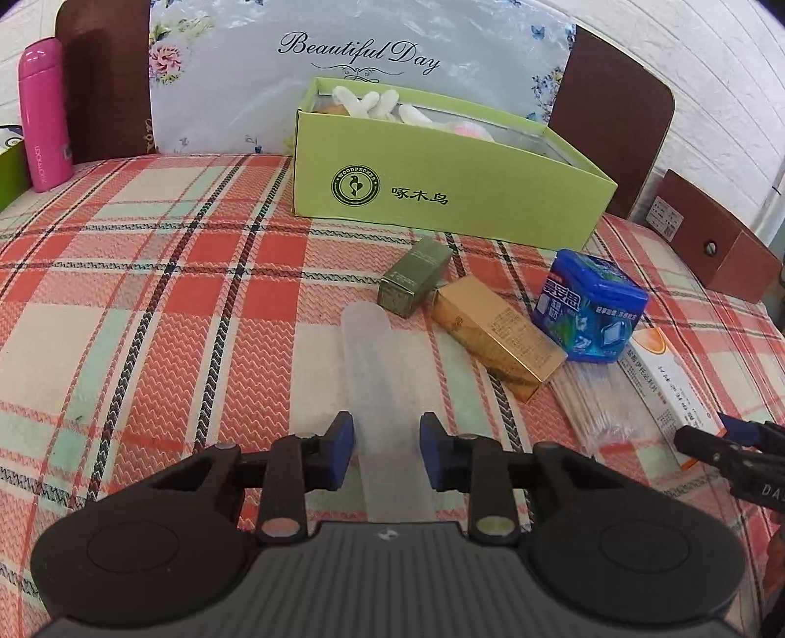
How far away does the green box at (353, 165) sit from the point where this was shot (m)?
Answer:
0.244 meters.
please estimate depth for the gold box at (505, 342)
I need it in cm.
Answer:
19.2 centimeters.
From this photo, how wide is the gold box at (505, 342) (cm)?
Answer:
3.6 centimeters.
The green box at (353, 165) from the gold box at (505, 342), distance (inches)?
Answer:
6.4 inches.
